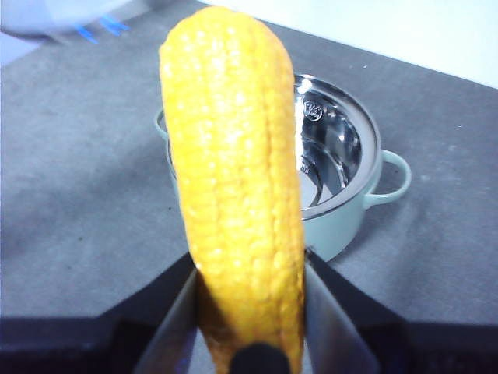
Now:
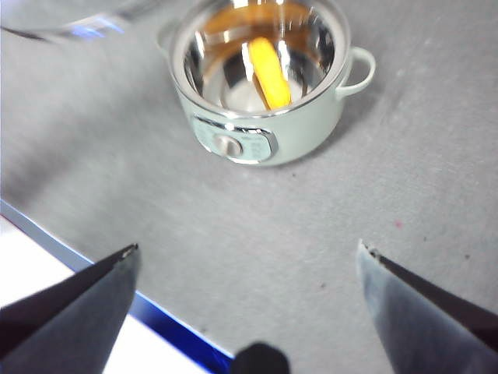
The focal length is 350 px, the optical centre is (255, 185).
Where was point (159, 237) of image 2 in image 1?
hidden
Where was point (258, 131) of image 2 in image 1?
hidden
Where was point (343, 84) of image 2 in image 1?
[372, 191]
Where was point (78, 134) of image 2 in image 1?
[44, 209]
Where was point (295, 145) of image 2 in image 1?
hidden
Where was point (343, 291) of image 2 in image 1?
out of view
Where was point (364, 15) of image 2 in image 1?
[382, 114]
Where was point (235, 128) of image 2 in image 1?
hidden
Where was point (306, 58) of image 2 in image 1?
[325, 152]
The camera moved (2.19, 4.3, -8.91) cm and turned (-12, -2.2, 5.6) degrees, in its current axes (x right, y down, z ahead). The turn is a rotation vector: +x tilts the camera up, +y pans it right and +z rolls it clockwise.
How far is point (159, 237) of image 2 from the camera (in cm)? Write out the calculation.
Match in image 1: hidden, so can't triangulate
Depth by eye ≈ 50.1 cm
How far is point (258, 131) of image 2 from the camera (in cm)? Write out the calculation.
Match in image 1: hidden, so can't triangulate
Depth by eye ≈ 42.4 cm
